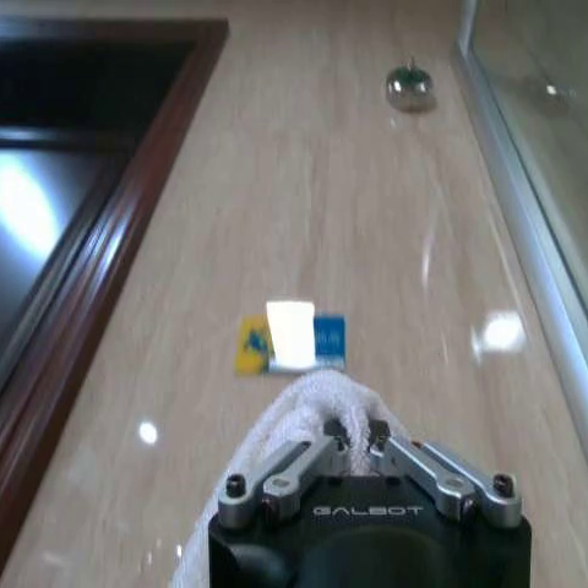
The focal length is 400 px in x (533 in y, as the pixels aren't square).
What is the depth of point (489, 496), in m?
0.13
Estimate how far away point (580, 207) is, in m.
0.51
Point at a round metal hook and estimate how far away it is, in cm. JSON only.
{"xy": [408, 83], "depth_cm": 75.4}
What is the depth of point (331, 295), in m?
0.49
